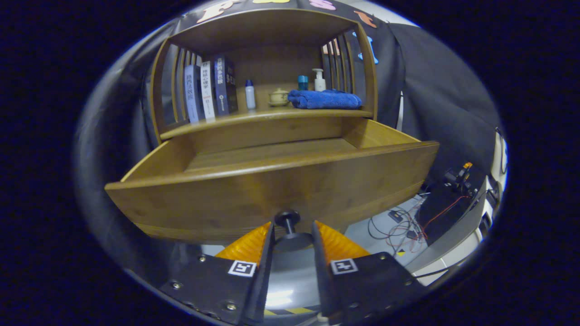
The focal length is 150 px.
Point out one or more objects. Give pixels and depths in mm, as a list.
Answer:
- countertop [253,118]: 282 mm
- pump bottle [320,80]: 479 mm
- drawer floor [272,154]: 392 mm
- little teapot [278,97]: 470 mm
- small white bottle [250,95]: 460 mm
- folded blue towel [324,99]: 323 mm

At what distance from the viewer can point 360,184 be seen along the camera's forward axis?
15.6cm

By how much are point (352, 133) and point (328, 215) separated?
0.334 metres

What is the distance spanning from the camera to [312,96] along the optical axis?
0.320 metres

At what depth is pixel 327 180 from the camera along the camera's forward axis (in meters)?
0.140

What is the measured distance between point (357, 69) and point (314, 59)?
0.900 ft

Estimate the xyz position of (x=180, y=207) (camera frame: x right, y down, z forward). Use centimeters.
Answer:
(-12.2, 4.7, 12.0)

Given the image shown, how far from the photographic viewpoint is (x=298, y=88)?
495mm

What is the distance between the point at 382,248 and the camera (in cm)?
68.3

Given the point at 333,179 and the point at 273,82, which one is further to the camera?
the point at 273,82

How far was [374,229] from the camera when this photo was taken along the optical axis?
2.679 feet

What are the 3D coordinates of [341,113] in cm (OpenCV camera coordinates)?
(11.1, -14.9, 31.2)

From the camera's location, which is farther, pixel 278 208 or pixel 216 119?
pixel 216 119

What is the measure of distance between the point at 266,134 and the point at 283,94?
0.638 ft

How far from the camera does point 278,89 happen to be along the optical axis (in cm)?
48.2

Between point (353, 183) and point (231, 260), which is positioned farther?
point (353, 183)

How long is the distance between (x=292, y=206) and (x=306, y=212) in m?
0.023

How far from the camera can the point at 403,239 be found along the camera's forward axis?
27.42 inches
